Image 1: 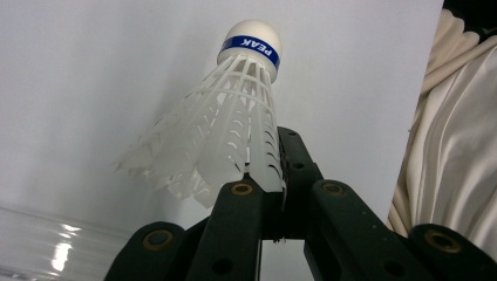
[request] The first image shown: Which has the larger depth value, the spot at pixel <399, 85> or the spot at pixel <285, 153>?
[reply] spot at pixel <399, 85>
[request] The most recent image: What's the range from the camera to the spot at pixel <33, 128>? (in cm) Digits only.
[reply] 19.6
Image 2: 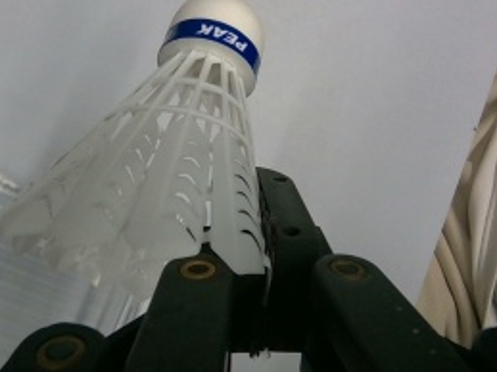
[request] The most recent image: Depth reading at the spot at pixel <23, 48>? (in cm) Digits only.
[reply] 25.0
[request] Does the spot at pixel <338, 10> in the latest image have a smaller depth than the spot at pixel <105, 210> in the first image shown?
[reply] no
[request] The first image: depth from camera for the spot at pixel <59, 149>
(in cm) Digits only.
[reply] 19.9
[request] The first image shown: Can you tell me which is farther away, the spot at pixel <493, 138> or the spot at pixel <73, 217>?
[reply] spot at pixel <493, 138>
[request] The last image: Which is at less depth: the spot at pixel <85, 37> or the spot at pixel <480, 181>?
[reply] spot at pixel <85, 37>
